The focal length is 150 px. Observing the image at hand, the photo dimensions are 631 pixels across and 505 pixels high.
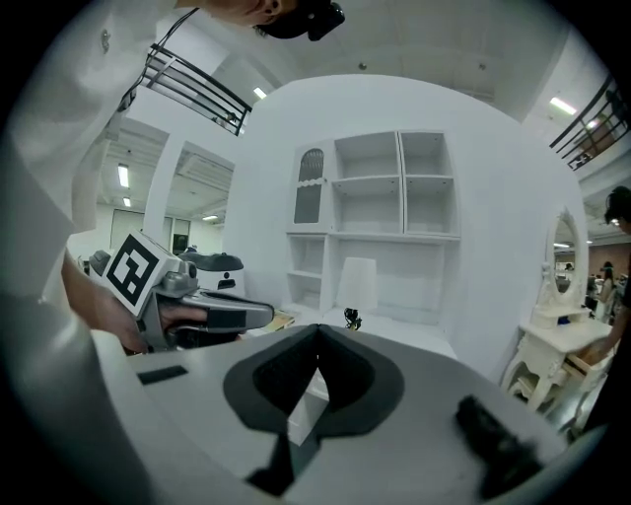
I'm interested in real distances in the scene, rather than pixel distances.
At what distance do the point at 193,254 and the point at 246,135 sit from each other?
1.929m

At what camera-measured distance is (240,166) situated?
1.776 meters

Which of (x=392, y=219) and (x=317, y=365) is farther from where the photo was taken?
(x=392, y=219)

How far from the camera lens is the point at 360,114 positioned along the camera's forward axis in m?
1.022

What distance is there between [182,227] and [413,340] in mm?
7017

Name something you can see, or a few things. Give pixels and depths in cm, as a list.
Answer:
- lamp (354, 291): 50.2 cm

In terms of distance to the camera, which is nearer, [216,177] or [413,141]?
[413,141]

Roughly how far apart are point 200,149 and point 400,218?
2.442 metres

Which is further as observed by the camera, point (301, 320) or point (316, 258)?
point (316, 258)

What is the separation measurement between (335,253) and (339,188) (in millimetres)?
443

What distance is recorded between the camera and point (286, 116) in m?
1.438

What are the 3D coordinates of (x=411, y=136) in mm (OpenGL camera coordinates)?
(578, 693, -685)

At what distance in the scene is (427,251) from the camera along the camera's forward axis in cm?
81.4

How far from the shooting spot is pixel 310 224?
90.5 centimetres

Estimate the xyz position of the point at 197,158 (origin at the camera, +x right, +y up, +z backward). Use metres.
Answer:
(-1.800, 1.390, -1.679)

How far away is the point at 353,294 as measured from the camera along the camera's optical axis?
0.501m

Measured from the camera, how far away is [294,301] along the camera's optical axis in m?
1.078

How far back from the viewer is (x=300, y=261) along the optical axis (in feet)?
3.669
